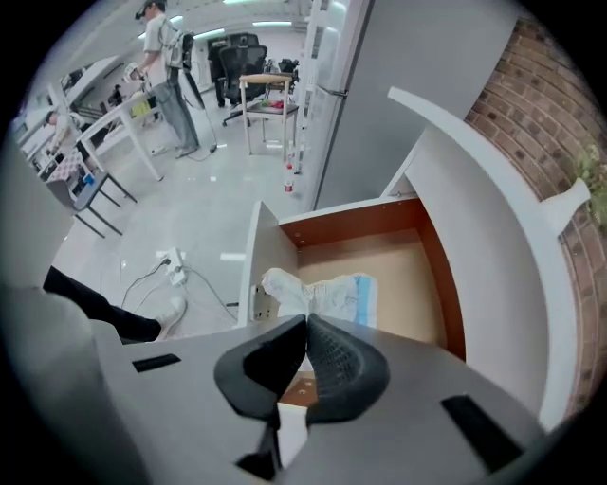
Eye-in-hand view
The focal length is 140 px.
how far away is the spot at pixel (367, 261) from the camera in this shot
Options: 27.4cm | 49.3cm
27.4cm
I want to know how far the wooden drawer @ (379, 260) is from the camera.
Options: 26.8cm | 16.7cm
26.8cm
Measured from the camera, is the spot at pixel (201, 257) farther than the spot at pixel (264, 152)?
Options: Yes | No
No
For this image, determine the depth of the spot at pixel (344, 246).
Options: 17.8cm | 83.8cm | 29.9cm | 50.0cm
29.9cm
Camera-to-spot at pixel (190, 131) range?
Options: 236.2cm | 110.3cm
110.3cm
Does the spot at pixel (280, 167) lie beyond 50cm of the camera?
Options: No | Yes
Yes
